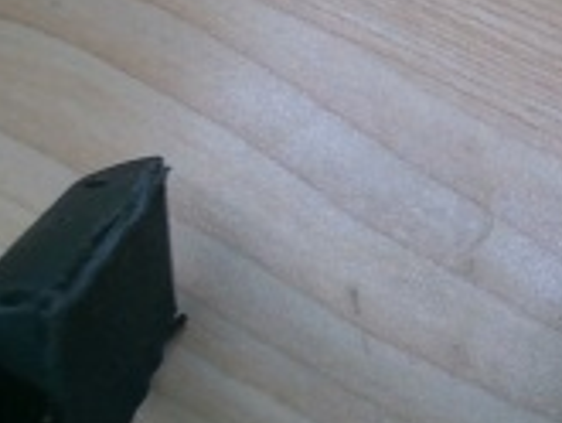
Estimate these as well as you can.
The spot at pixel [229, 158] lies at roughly twelve centimetres from the camera.
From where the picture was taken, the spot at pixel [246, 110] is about twelve centimetres away.
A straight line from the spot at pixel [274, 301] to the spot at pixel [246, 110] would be three centimetres long.
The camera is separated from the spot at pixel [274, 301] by eleven centimetres.
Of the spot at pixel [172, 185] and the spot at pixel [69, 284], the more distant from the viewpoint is the spot at pixel [172, 185].
